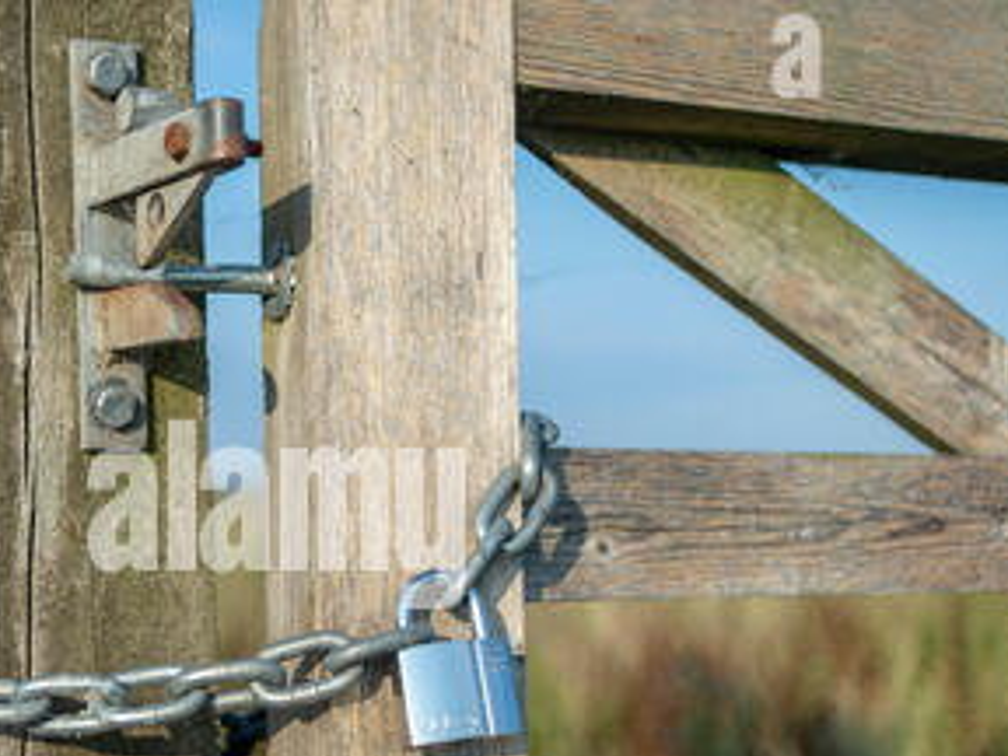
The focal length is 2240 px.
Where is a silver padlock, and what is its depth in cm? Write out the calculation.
Position in the image: (456, 673)
Edges: (428, 572), (474, 736)
Size in the image = √((474 - 428)² + (736 - 572)²) = 170 px
Real size ≈ 6.2 cm
Distance from the camera = focal length · real size / size in the image = 2240 · 6.2 / 170 = 81.7 cm
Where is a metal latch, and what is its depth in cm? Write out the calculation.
Position in the image: (141, 229)
Edges: (134, 47), (138, 446)
Size in the image = √((138 - 134)² + (446 - 47)²) = 399 px
Real size ≈ 14.2 cm
Distance from the camera = focal length · real size / size in the image = 2240 · 14.2 / 399 = 79.7 cm
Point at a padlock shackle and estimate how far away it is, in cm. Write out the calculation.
Position in the image: (446, 579)
Edges: (400, 593), (502, 621)
Size in the image = √((502 - 400)² + (621 - 593)²) = 106 px
Real size ≈ 3.9 cm
Distance from the camera = focal length · real size / size in the image = 2240 · 3.9 / 106 = 82.4 cm
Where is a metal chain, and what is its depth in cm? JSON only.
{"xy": [169, 687], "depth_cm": 79.8}
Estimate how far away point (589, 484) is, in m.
0.888
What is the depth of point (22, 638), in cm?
80.2
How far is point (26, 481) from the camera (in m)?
0.799
